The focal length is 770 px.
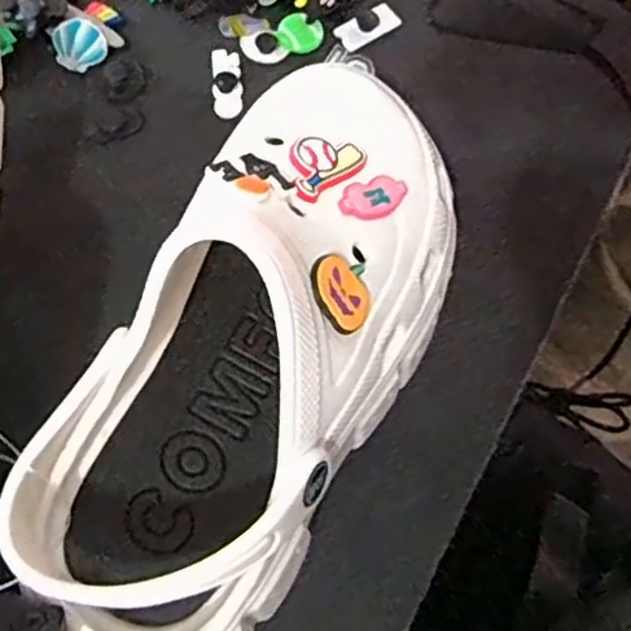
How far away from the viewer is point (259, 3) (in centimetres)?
39.9

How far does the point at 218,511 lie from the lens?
26.1 cm

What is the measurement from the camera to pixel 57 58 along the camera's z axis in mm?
374

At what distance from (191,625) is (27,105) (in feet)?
0.848

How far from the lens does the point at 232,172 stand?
10.33 inches

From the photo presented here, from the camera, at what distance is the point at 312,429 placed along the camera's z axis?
249 mm

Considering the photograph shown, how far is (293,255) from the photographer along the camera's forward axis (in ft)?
0.805

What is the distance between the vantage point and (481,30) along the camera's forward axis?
0.341 meters

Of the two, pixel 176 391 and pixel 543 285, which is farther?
pixel 543 285

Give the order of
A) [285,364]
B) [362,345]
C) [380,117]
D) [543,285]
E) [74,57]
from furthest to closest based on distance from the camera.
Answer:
[543,285], [74,57], [380,117], [362,345], [285,364]

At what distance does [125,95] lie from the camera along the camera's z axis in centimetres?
37.4

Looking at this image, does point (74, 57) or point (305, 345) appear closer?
point (305, 345)

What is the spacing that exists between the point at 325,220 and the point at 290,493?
0.093 m

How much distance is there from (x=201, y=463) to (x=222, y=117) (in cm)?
18.5

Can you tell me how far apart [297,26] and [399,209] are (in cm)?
15.7

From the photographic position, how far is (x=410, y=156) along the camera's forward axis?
299 mm

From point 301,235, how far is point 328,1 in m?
0.189

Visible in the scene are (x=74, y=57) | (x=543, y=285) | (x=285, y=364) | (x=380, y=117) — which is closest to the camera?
(x=285, y=364)

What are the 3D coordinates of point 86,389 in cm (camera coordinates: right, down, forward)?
(-7.5, 2.4, 24.6)

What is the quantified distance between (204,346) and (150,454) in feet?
0.144

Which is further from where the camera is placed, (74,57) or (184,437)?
(74,57)

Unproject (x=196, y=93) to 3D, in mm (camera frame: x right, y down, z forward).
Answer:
(-61, -112, 379)

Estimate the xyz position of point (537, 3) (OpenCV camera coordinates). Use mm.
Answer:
(94, -133, 329)
